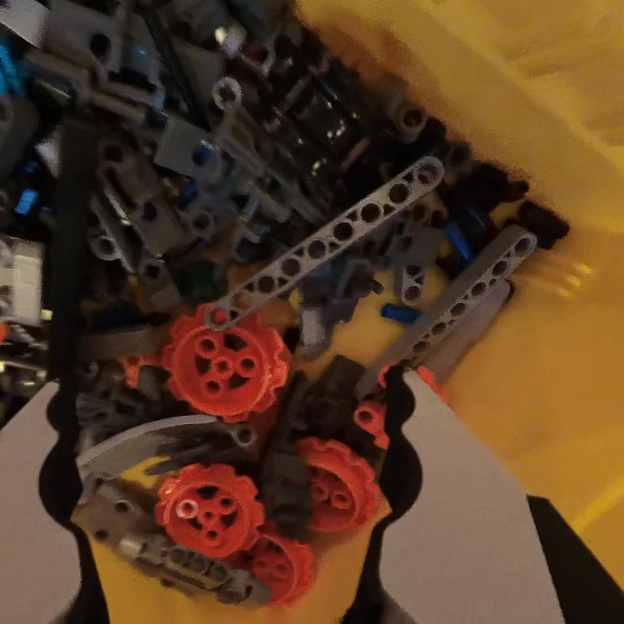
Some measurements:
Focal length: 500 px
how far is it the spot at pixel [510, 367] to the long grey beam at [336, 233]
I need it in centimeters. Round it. 7 cm
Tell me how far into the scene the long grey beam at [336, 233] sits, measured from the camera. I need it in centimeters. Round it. 15 cm
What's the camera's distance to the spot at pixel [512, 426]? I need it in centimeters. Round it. 15 cm
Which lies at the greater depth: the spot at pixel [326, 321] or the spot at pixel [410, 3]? the spot at pixel [326, 321]
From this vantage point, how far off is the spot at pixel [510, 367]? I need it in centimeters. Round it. 16 cm
